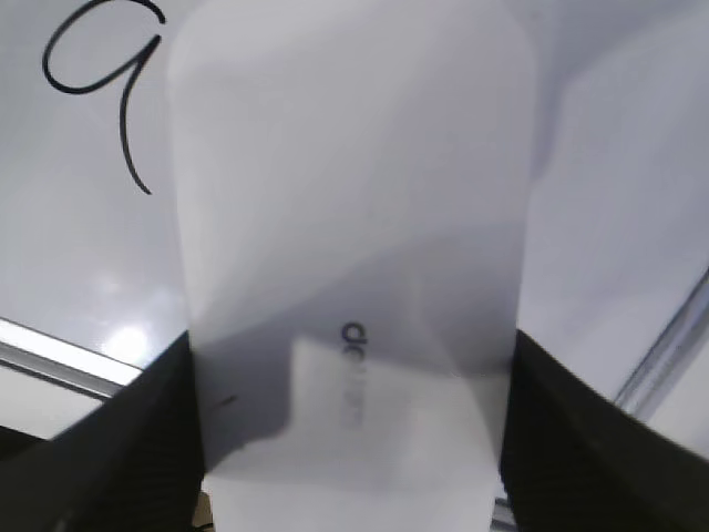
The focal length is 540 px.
| sensor-to-eraser at (x=355, y=222) distance (meters) | 0.09 |
| the spot at (x=62, y=278) camera distance (meters) | 0.21 |
| the spot at (x=393, y=83) depth value (meters) | 0.08 |
| dist the eraser at (x=355, y=222) to the spot at (x=268, y=429) (meters) | 0.04 |
| the spot at (x=550, y=172) z-depth (meters) | 0.22 |
